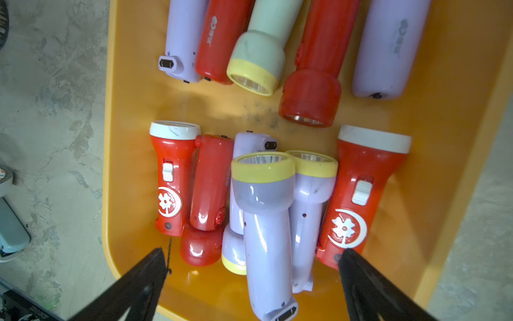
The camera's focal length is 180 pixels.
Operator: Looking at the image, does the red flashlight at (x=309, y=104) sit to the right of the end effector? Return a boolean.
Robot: True
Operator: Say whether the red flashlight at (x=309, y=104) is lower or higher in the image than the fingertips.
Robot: Higher
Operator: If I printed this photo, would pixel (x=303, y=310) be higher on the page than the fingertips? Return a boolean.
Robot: False
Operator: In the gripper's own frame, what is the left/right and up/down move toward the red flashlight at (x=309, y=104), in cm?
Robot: 4 right / 6 up
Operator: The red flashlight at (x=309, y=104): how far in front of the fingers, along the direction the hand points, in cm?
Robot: 8
